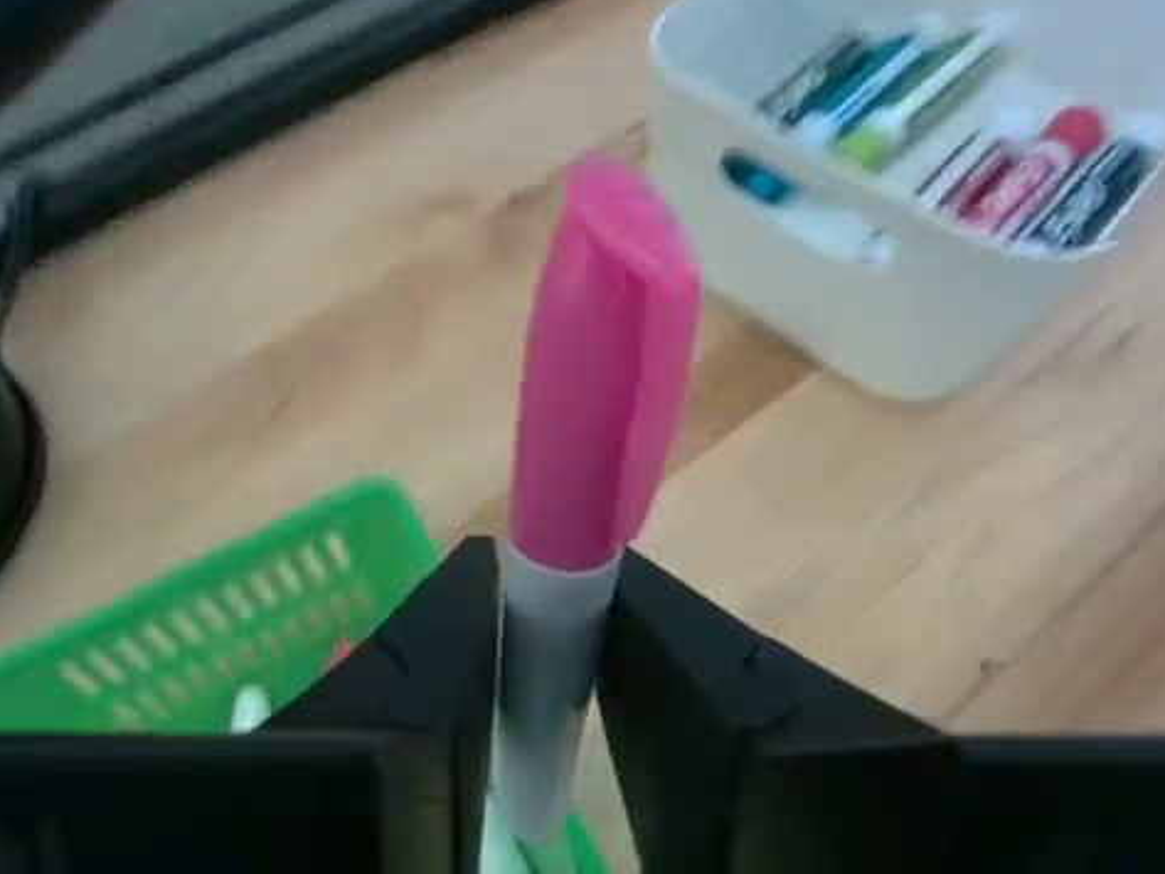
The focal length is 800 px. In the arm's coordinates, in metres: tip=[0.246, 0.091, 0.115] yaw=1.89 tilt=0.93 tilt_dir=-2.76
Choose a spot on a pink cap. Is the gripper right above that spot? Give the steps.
Pink cap: pixel (592, 520)
Where the gripper would land: (554, 766)
Offset right in the picture: about 0.004 m
Offset up in the picture: about -0.007 m (measured parallel to the ground, though from here the point appears above the landing spot)
Picture right, in the arm's axes = (cos(yaw), sin(yaw)) = (cos(1.89), sin(1.89)) = (-0.314, 0.949)
Picture up, in the arm's axes = (-sin(yaw), cos(yaw)) = (-0.949, -0.314)
Move = offset right * picture right + offset up * picture up = 0.004 * (-0.314, 0.949) + (-0.007) * (-0.949, -0.314) = (0.005, 0.006) m
Target = tip + move = (0.246, 0.091) + (0.005, 0.006) = (0.251, 0.097) m
Distance to move = sqrt(0.005^2 + 0.006^2) = 0.008 m
Lined up (within 0.02 m)? 0.008 < 0.02, so yes
